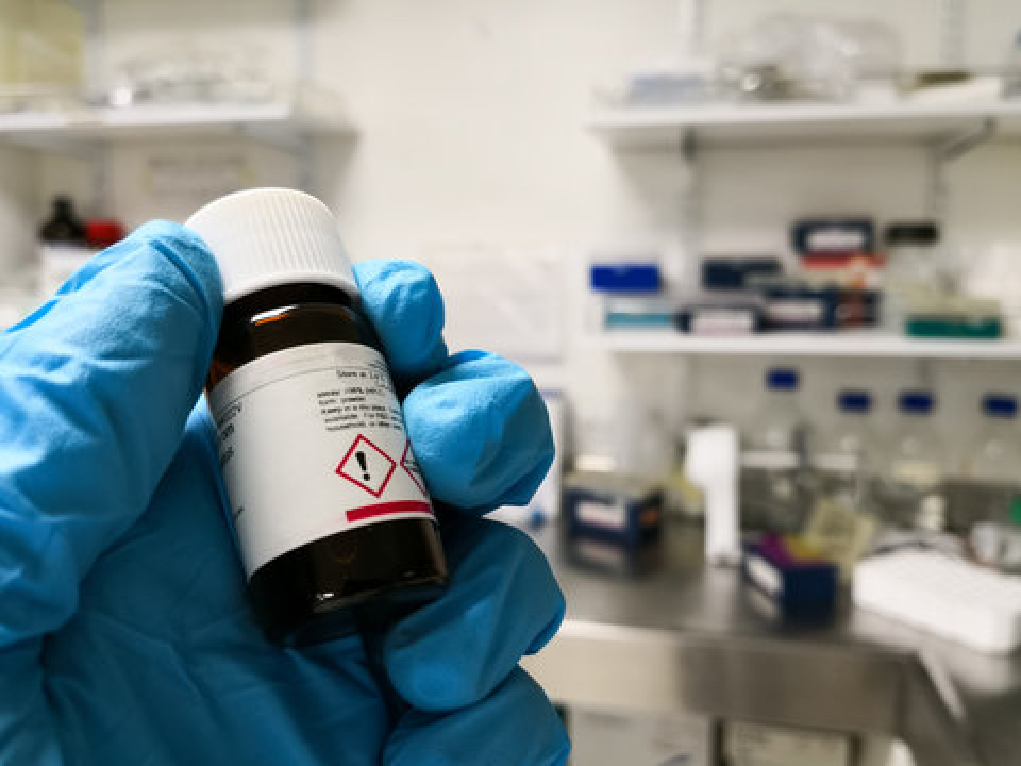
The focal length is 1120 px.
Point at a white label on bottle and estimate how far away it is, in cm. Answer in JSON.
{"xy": [313, 447], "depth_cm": 16.2}
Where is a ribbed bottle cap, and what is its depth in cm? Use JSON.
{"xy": [273, 241], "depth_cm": 17.8}
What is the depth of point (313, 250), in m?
0.18
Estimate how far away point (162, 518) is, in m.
0.19
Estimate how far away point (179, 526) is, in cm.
18.8
